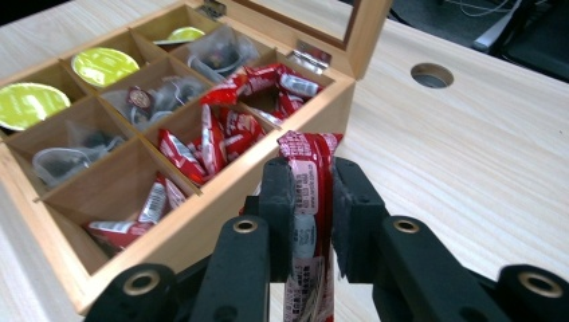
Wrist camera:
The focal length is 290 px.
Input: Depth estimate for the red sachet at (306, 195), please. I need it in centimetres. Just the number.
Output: 8
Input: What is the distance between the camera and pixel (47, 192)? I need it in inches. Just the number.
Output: 8
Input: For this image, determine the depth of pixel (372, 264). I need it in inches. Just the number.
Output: 3
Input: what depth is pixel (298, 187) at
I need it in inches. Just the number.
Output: 3
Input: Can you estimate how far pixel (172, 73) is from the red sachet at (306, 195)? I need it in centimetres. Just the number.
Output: 24
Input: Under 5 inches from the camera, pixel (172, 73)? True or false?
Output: false
